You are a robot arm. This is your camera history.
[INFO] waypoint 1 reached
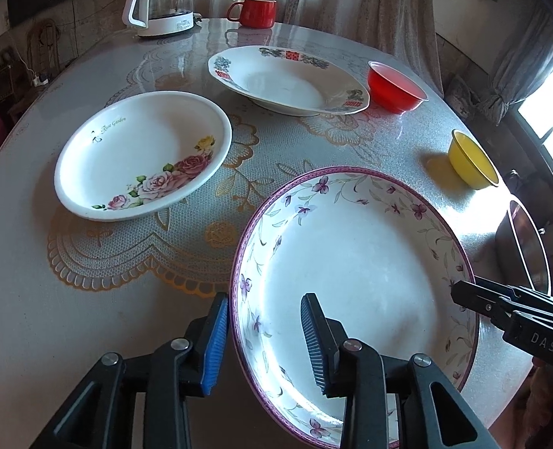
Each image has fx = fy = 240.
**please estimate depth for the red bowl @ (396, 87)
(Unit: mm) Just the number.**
272

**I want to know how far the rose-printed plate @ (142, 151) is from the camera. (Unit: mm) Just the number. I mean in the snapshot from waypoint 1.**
177

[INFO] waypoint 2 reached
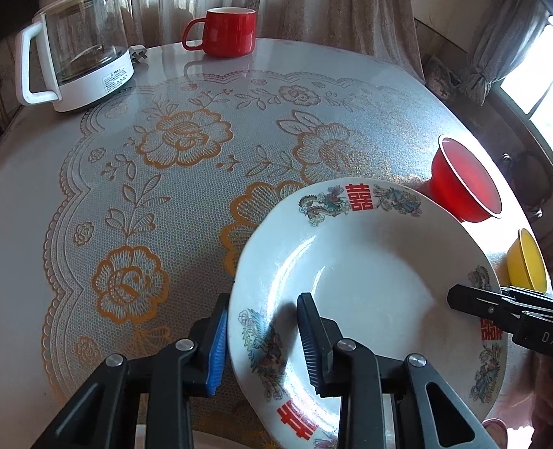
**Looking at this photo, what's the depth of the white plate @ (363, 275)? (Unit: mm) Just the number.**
143

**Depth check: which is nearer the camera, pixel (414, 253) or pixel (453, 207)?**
pixel (414, 253)

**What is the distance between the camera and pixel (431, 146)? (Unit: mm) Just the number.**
294

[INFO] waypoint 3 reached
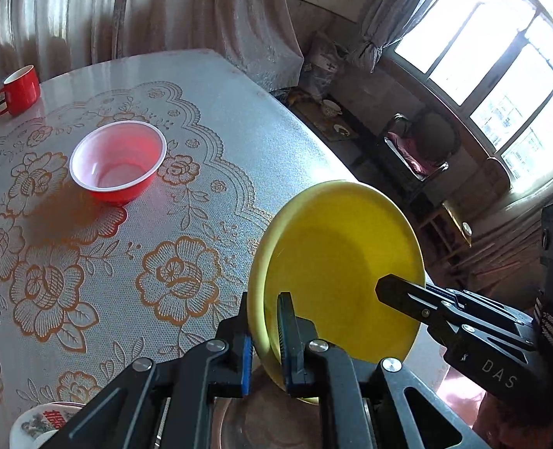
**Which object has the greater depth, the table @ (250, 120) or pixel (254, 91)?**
pixel (254, 91)

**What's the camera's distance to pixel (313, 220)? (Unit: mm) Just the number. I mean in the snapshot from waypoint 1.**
172

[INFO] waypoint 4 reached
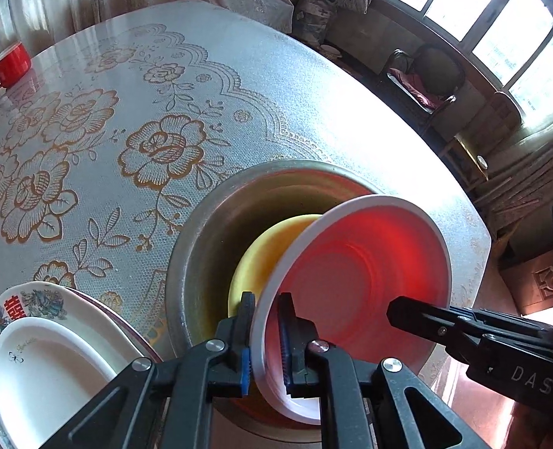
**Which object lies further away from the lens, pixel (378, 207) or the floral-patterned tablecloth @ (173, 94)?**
floral-patterned tablecloth @ (173, 94)

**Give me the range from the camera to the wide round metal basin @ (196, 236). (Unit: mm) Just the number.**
119

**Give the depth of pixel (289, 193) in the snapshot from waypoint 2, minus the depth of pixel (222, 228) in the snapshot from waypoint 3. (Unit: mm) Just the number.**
-75

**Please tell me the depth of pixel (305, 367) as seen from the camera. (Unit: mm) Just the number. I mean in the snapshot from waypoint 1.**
122

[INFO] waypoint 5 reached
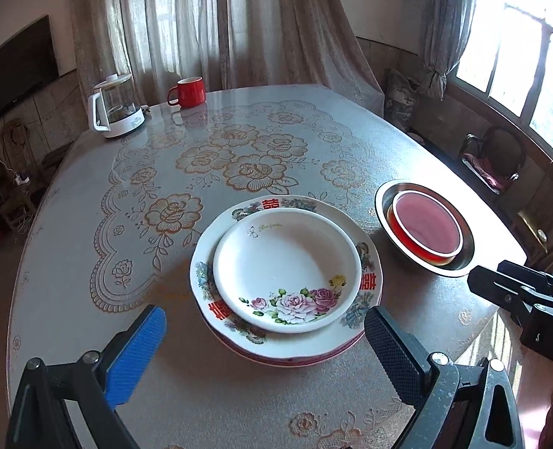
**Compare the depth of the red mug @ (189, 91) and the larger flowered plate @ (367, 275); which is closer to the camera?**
larger flowered plate

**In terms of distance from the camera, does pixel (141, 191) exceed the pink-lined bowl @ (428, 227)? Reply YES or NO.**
YES.

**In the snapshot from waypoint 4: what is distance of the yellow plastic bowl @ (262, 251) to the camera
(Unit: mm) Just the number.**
134

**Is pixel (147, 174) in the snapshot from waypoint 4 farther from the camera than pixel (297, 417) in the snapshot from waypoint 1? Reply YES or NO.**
YES.

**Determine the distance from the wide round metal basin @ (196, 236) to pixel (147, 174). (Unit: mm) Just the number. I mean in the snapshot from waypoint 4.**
108

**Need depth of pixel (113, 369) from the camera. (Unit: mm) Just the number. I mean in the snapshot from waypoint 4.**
91

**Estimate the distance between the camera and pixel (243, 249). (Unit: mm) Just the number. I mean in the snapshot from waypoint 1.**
128

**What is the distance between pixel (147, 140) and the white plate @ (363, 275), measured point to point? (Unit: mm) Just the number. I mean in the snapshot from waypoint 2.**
219

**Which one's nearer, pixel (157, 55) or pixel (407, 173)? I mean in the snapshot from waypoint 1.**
pixel (407, 173)

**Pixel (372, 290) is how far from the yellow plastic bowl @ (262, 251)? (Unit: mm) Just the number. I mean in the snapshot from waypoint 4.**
79

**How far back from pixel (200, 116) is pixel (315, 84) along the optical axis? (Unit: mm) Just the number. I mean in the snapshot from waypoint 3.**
1753

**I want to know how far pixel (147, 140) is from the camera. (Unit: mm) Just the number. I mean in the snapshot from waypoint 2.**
196

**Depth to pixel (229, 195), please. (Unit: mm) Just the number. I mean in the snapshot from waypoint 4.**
133

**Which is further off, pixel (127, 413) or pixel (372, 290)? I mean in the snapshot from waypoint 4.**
pixel (372, 290)

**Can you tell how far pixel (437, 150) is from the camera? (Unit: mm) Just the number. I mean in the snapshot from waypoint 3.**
1613

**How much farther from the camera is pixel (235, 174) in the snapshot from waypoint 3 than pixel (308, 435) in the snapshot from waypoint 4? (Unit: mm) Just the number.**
228

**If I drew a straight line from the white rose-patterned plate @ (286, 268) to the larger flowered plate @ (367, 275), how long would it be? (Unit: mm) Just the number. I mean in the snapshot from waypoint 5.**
90

